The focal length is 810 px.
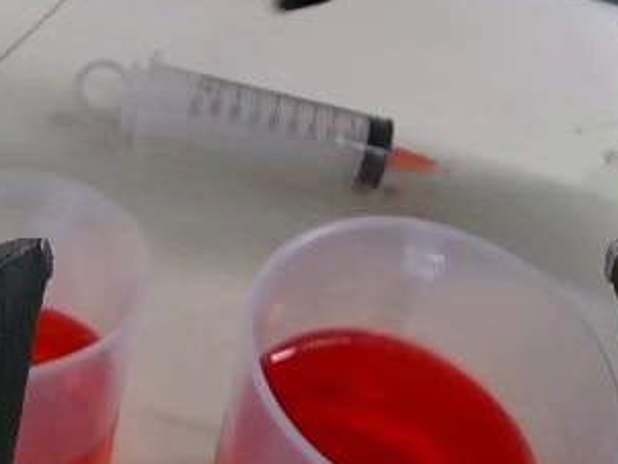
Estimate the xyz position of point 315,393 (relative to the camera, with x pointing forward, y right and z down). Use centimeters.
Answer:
(24.1, 0.1, 4.7)

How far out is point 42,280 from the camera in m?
0.094

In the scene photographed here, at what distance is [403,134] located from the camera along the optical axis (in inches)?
17.87

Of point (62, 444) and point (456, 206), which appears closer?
point (62, 444)

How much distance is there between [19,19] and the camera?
1.487 feet

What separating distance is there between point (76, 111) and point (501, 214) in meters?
0.220

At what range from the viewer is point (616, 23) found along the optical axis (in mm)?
673

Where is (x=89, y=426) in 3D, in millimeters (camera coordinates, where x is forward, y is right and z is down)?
(221, -61, 54)

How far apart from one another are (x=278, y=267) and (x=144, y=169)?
18.7cm

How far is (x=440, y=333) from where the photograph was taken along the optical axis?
0.799 ft

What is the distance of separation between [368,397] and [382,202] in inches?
6.75

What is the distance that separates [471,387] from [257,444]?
0.085 m

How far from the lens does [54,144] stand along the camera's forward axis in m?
0.374

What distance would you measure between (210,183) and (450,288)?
173 millimetres

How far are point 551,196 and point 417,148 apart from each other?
7.6 cm

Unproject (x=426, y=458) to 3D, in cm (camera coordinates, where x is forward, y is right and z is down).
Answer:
(24.0, 3.3, 6.6)

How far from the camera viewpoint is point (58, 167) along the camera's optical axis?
0.363 m

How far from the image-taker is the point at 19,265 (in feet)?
0.291

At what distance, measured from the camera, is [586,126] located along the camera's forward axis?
518 mm
